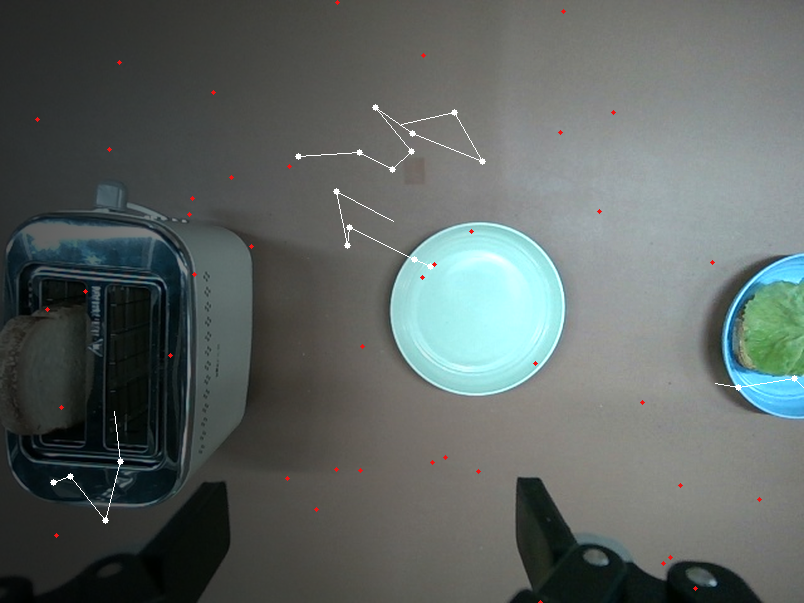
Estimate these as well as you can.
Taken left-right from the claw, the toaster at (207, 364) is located 17 centimeters left.
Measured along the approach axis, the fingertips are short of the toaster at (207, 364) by 27 centimeters.
